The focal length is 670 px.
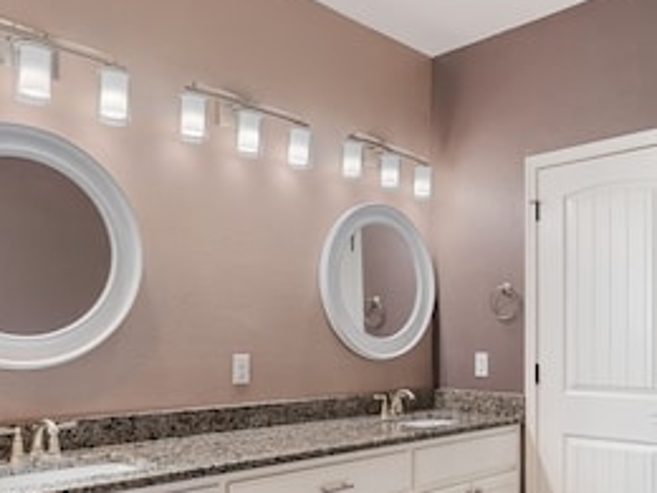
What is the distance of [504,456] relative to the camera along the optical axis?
9.10 ft

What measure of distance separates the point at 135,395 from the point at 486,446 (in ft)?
4.67

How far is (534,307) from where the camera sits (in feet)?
9.64

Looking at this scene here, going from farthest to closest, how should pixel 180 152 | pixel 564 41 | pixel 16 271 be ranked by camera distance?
pixel 564 41
pixel 180 152
pixel 16 271

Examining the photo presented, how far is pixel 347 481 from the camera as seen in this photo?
7.04ft

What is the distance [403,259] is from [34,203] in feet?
5.48

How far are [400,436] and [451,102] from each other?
1.83 metres

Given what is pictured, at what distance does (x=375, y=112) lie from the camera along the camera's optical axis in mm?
3271

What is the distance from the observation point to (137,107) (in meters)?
2.47

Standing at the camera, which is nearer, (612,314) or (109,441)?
(109,441)

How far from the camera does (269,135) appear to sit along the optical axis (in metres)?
2.84

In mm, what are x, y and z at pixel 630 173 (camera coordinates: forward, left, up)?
(2695, -1254, 292)

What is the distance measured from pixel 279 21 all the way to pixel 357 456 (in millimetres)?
1802

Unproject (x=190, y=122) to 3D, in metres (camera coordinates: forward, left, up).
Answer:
(2.52, 0.47, 0.42)

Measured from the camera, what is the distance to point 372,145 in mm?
3147

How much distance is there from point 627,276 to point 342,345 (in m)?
1.25

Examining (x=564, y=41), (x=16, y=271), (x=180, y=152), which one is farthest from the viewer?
(x=564, y=41)

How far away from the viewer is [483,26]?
3.25 meters

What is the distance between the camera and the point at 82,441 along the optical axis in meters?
2.13

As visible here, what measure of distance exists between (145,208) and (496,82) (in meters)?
1.80

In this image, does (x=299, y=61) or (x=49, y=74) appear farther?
(x=299, y=61)

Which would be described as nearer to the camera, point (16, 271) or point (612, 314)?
point (16, 271)

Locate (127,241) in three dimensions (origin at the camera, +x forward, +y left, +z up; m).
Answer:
(2.35, 0.66, 0.00)
